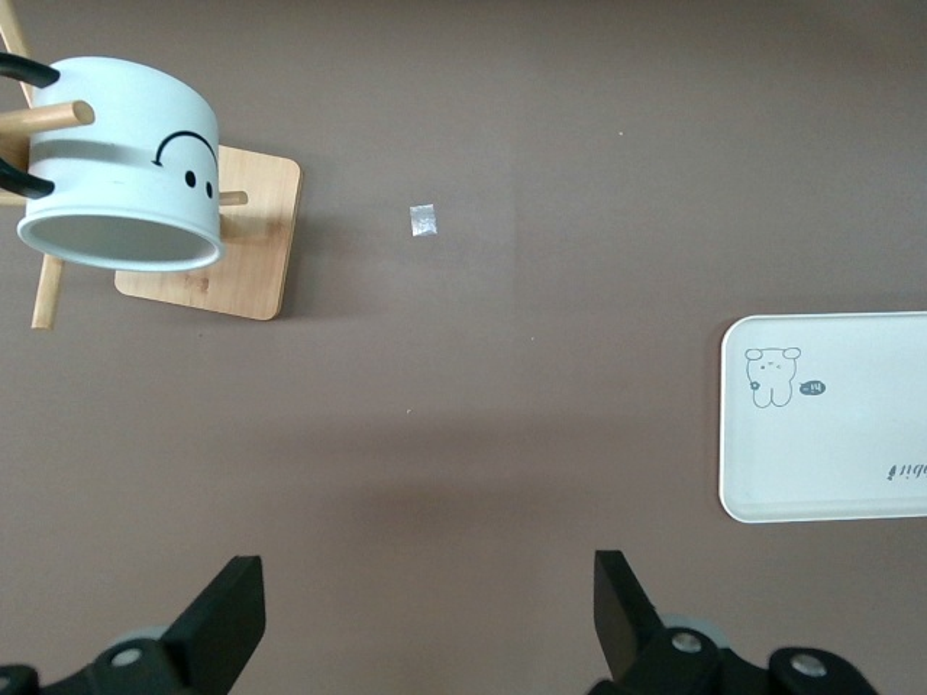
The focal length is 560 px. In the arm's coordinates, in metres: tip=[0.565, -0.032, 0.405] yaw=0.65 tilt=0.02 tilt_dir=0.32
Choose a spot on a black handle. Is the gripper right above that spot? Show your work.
Black handle: pixel (36, 71)
Going straight down, the gripper lands at: (450, 376)
Error right in the picture ~ -0.188 m
Error up in the picture ~ 0.188 m
Picture right, in the arm's axes = (cos(yaw), sin(yaw)) = (cos(0.65), sin(0.65)) = (0.796, 0.605)
Picture up, in the arm's axes = (-sin(yaw), cos(yaw)) = (-0.605, 0.796)
Move = error right * picture right + error up * picture up = -0.188 * (0.796, 0.605) + 0.188 * (-0.605, 0.796) = (-0.263, 0.036) m
Goal = tip + move = (0.565, -0.032) + (-0.263, 0.036) = (0.302, 0.004) m
Length of the move = sqrt((-0.263)**2 + 0.036**2) = 0.265 m
Lined up (within 0.02 m)? 0.265 >= 0.02, so no
